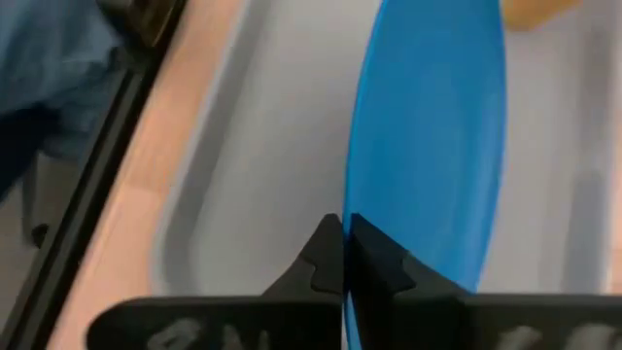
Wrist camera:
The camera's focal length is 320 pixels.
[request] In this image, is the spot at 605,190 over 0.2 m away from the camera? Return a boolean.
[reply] True
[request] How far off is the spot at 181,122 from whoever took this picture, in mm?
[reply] 260
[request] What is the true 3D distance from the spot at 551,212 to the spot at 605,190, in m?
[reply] 0.047
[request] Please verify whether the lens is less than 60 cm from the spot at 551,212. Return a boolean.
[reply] True
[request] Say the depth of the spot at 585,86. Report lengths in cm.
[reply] 32.1
